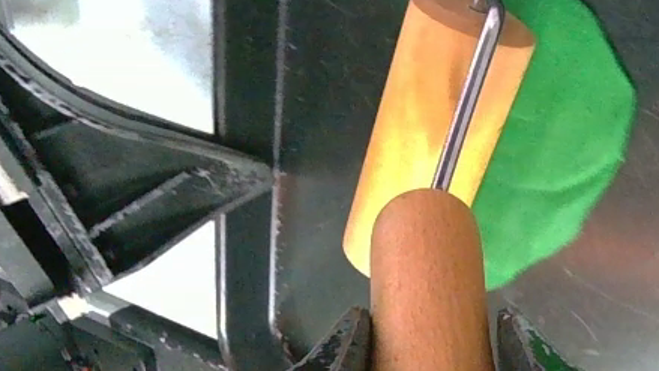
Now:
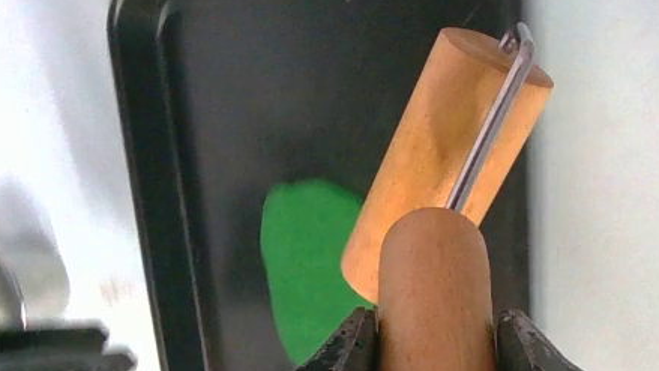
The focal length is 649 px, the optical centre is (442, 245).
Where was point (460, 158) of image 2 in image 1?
moved
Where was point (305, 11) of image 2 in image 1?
out of view
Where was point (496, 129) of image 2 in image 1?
moved
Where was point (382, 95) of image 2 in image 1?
out of view
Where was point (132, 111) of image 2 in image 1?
out of view
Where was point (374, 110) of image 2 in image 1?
out of view
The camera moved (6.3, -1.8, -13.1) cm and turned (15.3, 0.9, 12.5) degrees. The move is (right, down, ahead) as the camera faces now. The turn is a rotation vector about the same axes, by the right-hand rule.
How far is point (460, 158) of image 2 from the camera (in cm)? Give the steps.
In image 1: it moved, so can't triangulate
Depth by eye: about 19.3 cm
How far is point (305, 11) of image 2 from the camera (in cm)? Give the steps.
In image 1: out of view, so can't triangulate
Depth by eye: about 33.0 cm
